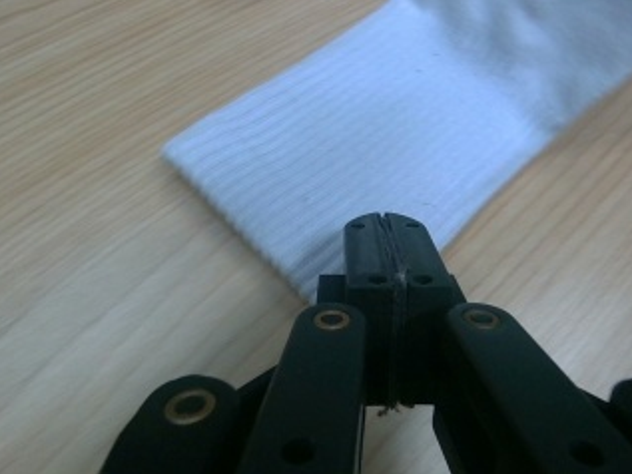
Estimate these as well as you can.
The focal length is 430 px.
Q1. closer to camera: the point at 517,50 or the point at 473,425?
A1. the point at 473,425

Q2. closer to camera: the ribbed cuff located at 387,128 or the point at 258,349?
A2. the point at 258,349

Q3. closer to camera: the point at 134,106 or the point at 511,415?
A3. the point at 511,415

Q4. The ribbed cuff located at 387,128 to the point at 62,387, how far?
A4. 109 mm

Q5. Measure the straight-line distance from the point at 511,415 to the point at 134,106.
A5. 127 mm

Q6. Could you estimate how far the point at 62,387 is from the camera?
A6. 105 mm

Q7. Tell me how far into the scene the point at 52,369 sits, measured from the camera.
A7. 106 mm

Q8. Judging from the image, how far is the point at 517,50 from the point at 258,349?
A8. 130 mm

